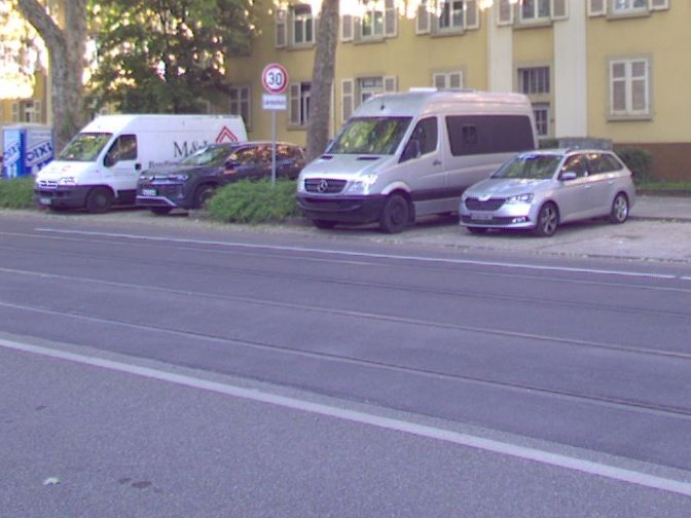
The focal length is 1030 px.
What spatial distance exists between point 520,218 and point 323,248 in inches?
138

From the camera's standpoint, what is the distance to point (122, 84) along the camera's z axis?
37761 mm

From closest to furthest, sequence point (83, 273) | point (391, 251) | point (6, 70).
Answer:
1. point (83, 273)
2. point (391, 251)
3. point (6, 70)

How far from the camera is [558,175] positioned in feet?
58.2

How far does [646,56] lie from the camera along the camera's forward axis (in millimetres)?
28835

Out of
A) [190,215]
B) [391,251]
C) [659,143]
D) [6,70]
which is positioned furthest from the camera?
[6,70]

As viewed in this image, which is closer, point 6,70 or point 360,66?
point 360,66

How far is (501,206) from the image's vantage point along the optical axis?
1714cm

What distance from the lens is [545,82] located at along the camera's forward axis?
31460 millimetres

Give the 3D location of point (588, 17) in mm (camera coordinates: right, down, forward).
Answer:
(7343, -7032, 29915)

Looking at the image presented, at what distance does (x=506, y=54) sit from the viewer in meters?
31.9

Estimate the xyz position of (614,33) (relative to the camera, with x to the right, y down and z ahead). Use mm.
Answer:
(7997, -6465, 29420)

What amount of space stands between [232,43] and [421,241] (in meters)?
21.1

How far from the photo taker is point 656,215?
20488mm

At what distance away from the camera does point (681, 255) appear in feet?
47.9

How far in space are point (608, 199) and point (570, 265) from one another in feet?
19.9

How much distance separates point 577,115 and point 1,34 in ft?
108

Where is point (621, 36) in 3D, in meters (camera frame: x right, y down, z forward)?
(8.16, -6.34, 29.29)

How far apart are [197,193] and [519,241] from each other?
8.68 metres

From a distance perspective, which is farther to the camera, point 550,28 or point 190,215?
point 550,28

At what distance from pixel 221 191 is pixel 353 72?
15685 mm

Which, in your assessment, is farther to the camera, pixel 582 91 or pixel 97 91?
pixel 97 91

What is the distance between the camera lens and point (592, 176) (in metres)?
18.5
